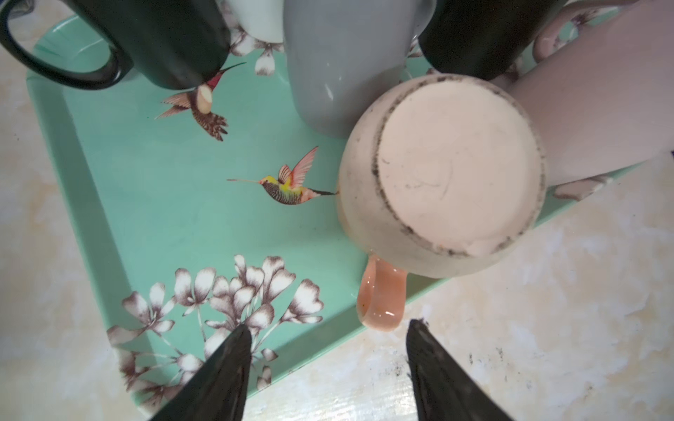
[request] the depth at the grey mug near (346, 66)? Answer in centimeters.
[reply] Approx. 12.1 cm.
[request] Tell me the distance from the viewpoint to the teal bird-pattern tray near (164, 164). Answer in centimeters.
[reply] Approx. 19.1 cm.
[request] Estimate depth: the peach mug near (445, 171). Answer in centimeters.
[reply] Approx. 9.1 cm.
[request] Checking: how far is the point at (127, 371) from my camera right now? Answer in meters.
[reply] Approx. 0.156 m.
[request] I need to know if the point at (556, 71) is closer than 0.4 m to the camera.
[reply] Yes.
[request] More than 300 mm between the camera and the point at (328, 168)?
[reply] No.
